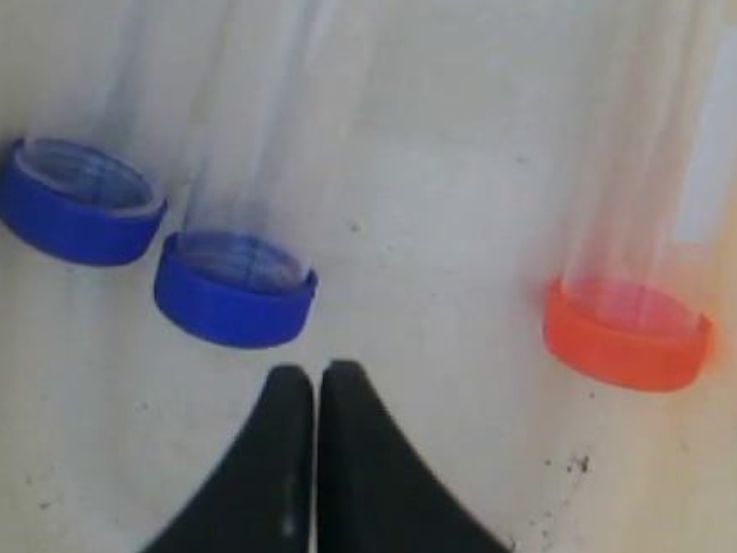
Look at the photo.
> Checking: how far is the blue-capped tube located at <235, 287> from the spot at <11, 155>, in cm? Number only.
5.4
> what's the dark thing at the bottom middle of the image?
the gripper's fingers
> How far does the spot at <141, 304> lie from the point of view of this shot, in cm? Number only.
20.0
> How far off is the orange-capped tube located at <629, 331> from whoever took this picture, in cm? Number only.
18.3
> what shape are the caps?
They are short, round cylinders.
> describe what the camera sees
Clear capped tubes, two with blue caps and one with an orange-red cap, lie on a pale speckled surface in front of dark gripper fingers.
